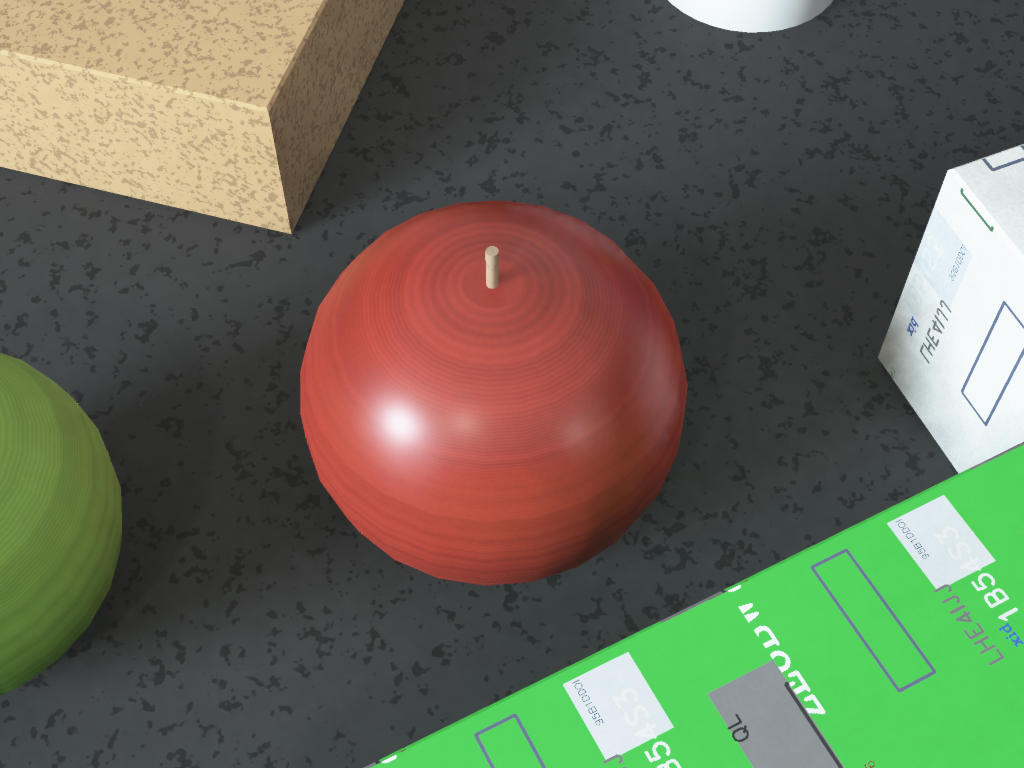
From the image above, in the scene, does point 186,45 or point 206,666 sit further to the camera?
point 186,45

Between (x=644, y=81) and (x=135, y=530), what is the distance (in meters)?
0.197

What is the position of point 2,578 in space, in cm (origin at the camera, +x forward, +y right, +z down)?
(27.6, -9.7, 3.7)

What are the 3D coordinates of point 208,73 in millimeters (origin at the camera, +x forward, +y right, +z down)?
(362, -75, -77)

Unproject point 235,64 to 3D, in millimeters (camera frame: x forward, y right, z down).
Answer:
(363, -69, -80)

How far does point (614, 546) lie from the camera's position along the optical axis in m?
0.342

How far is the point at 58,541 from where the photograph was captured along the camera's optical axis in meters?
0.285

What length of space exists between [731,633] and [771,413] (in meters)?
0.114

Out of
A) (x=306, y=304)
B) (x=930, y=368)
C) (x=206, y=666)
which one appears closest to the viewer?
(x=206, y=666)

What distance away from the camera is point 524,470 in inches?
11.07

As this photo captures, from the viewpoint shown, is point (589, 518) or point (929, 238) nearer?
point (589, 518)

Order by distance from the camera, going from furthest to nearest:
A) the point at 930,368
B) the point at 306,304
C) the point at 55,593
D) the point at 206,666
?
the point at 306,304, the point at 930,368, the point at 206,666, the point at 55,593

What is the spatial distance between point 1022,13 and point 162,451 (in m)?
0.288

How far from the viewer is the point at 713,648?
0.257 meters

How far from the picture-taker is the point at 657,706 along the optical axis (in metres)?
0.251

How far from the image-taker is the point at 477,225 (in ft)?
0.981

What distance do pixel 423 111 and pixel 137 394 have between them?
0.393ft

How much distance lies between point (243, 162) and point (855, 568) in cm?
19.3

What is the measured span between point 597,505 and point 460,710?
6.2cm

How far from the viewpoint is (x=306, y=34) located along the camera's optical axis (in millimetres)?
370

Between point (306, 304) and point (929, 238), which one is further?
point (306, 304)

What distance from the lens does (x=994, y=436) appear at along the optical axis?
332mm

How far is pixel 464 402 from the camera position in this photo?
11.00 inches
